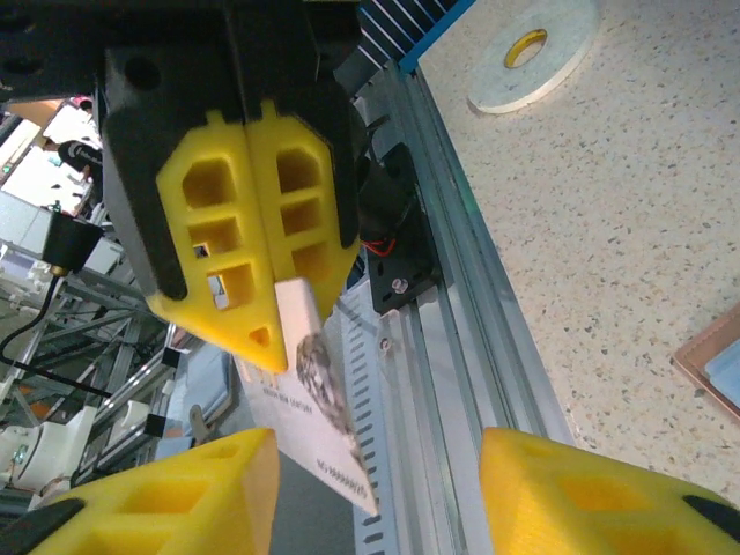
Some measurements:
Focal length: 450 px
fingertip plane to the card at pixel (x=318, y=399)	0.017 m
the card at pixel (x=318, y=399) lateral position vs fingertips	Left: 0.014 m
